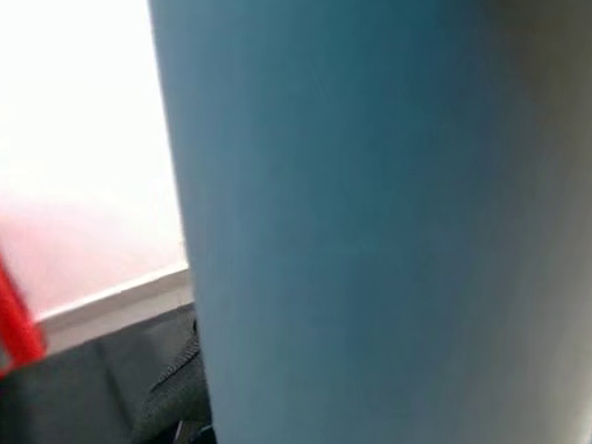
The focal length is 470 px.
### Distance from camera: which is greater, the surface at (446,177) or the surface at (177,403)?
surface at (177,403)

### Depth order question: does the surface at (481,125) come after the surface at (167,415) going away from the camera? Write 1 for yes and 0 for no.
0

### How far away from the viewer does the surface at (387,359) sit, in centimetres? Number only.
4.7

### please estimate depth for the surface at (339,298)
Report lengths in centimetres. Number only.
4.5

